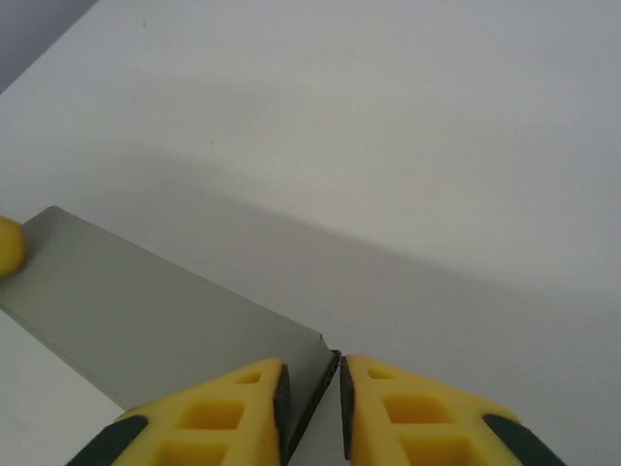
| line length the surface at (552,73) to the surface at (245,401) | 0.288 m. |
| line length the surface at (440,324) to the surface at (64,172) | 0.357 m. |
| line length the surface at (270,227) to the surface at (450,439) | 0.206 m. |
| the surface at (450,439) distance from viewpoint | 0.058 m. |
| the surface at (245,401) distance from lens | 0.070 m. |
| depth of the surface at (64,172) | 0.355 m. |
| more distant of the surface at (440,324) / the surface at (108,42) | The surface at (108,42). |
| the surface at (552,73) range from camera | 0.253 m. |
